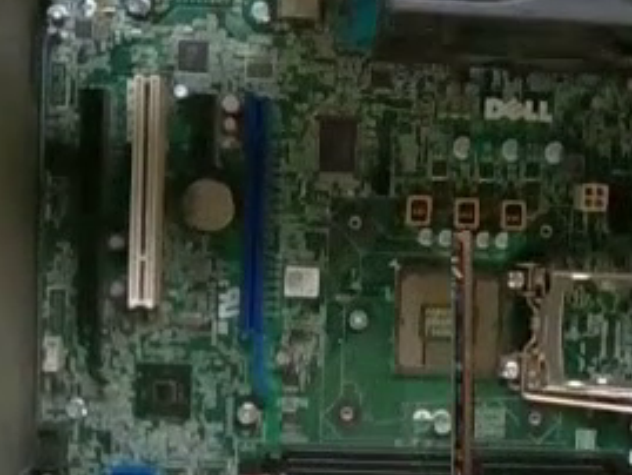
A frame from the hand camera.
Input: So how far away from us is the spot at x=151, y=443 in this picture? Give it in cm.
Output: 36.8 cm
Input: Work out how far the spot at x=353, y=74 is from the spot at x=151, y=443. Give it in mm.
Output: 163 mm
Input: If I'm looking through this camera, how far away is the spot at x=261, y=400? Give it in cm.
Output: 36.5 cm
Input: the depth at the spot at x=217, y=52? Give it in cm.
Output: 35.8 cm
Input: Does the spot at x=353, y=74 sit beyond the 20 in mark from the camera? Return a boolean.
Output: false
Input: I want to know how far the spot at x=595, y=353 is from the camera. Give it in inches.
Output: 14.2 in
